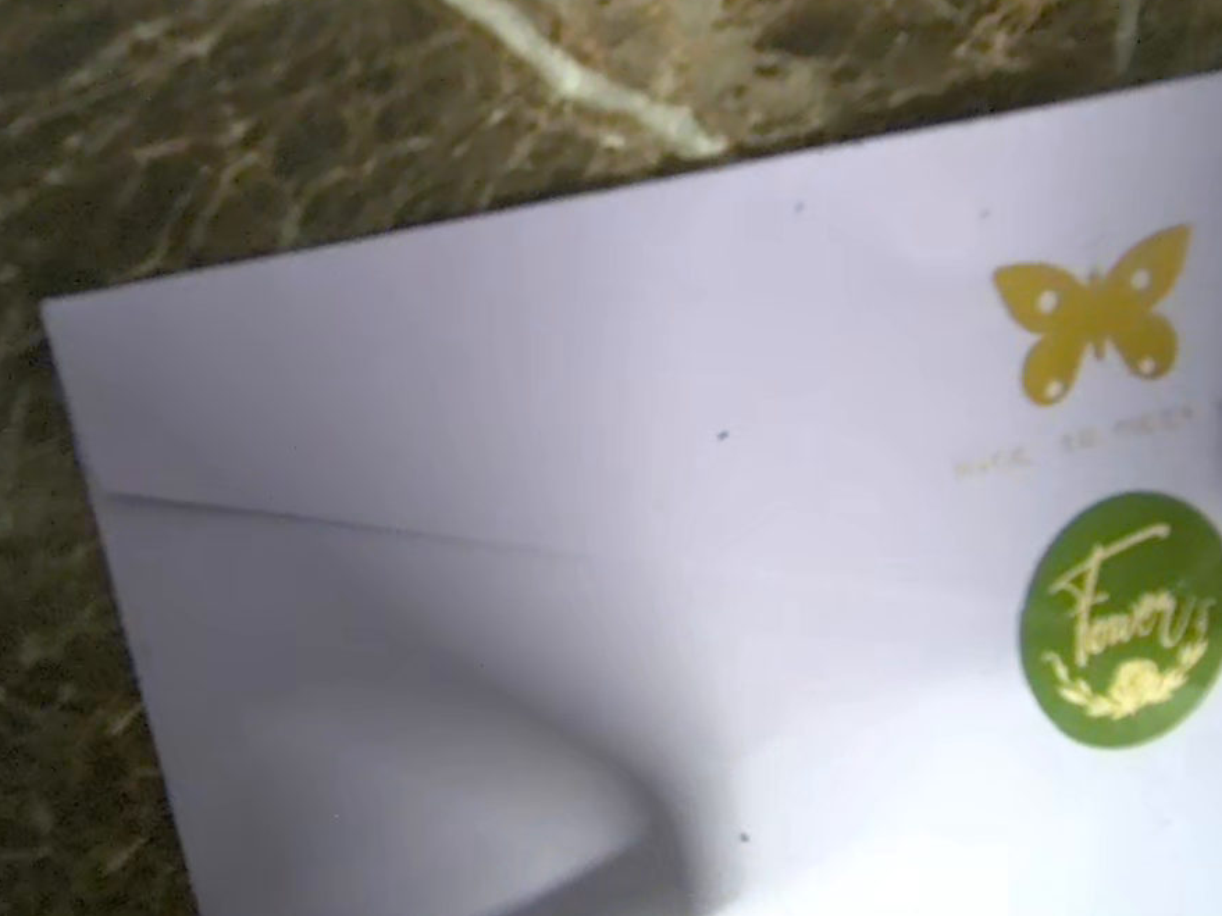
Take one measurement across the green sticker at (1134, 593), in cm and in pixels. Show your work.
Real size ≈ 3.1 cm
Opposite edges: (1094, 746), (1161, 494)
Size in pixels = sqrt((1161 - 1094)^2 + (746 - 494)^2) = 261 px
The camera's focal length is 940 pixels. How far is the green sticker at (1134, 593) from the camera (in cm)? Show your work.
Distance = focal length * real size / size in pixels = 940 * 3.1 / 261 = 11.2 cm
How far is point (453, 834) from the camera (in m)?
0.10
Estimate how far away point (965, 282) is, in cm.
10.6
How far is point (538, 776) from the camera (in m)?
0.10
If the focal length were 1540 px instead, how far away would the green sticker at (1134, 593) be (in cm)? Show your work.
Distance = focal length * real size / size in pixels = 1540 * 3.1 / 261 = 18.3 cm
